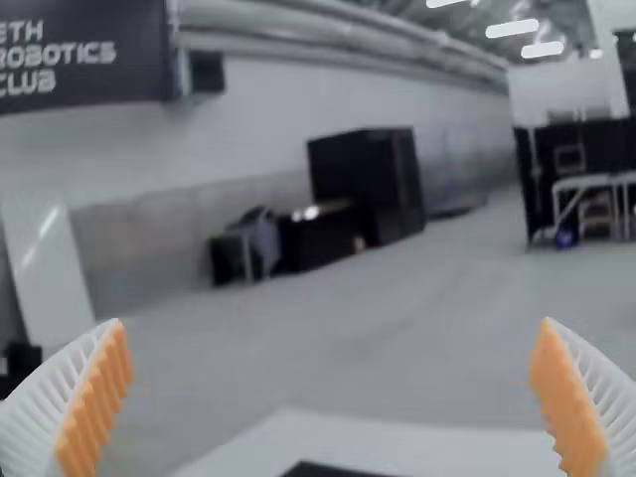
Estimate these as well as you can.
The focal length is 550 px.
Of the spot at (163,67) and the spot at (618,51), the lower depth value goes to the spot at (163,67).
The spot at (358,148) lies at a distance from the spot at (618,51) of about 335 cm.
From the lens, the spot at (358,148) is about 489 cm away.
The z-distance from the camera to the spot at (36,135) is 282 cm.
